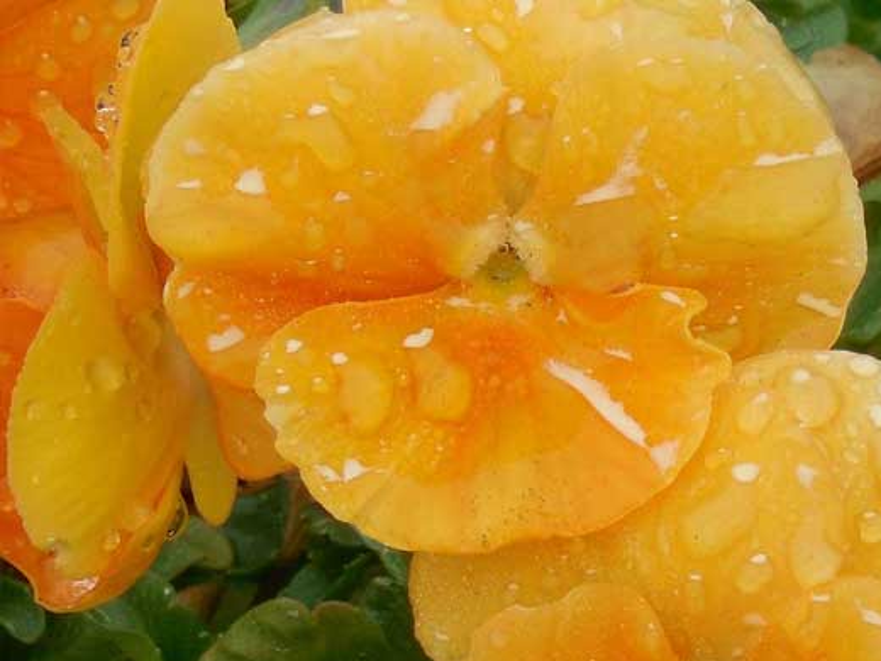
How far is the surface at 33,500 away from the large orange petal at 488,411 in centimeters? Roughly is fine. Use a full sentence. Going straight from the surface at 33,500 to the large orange petal at 488,411 covers 3 cm.
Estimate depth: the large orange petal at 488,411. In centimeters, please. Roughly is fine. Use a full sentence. The camera depth at the large orange petal at 488,411 is 21 cm.
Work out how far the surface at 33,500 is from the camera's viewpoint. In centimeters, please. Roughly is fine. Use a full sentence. The range from the camera to the surface at 33,500 is 21 cm.
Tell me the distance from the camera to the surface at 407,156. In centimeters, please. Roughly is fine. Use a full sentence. The depth of the surface at 407,156 is 21 cm.
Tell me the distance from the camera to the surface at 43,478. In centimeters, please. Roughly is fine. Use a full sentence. The camera is separated from the surface at 43,478 by 21 cm.
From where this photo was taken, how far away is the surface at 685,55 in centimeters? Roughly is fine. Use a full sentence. Along the camera's viewing axis, the surface at 685,55 is 21 cm out.
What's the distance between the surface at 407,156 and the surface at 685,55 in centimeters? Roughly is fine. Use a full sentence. The 3D distance between the surface at 407,156 and the surface at 685,55 comes to 2 cm.
